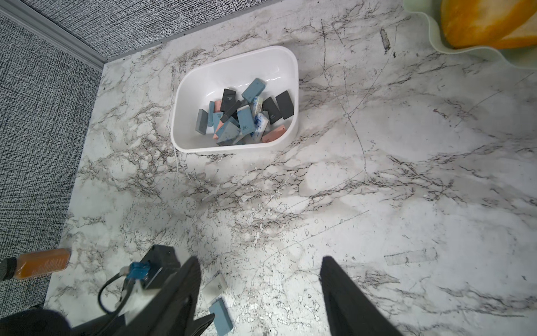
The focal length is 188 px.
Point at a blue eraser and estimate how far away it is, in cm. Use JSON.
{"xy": [220, 316], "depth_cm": 30.9}
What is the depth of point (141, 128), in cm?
50.8
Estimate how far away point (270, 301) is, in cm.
29.6
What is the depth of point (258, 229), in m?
0.328
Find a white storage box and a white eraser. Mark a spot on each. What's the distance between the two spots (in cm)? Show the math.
White storage box: pixel (232, 66), depth ≈ 36.2 cm
White eraser: pixel (215, 285), depth ≈ 33.1 cm
Gap in the image plane ≈ 37.4 cm
Depth gap = 36.2 − 33.1 = 3.1 cm
Total distance = √(gap in the image plane² + depth gap²) = √(37.4² + 3.1²) = 37.5 cm
